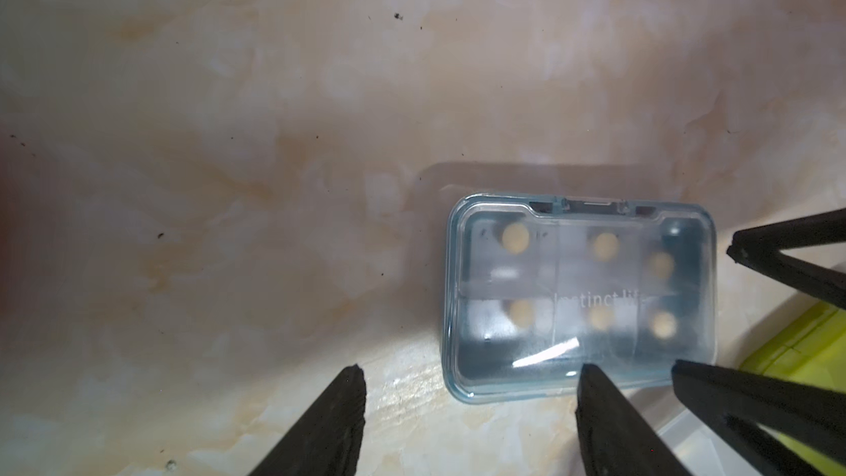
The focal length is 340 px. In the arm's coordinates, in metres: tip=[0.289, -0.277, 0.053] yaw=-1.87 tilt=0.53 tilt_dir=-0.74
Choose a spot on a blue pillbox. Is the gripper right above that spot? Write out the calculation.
Blue pillbox: at (576, 304)
Where the gripper would land: (445, 352)
Offset right in the picture ≈ 0.053 m
Offset up in the picture ≈ 0.011 m
Picture right, in the arm's axes = (cos(yaw), sin(yaw)) = (cos(-1.87), sin(-1.87)) = (-0.295, -0.956)
Picture up, in the arm's axes = (-sin(yaw), cos(yaw)) = (0.956, -0.295)
Move = offset right × picture right + offset up × picture up = 0.053 × (-0.295, -0.956) + 0.011 × (0.956, -0.295) = (-0.005, -0.054) m
New position = tip + move = (0.289, -0.277) + (-0.005, -0.054) = (0.284, -0.331) m
Length of the move = √((-0.005)² + (-0.054)²) = 0.054 m
Lined up (within 0.02 m)? 0.054 ≥ 0.02, so no
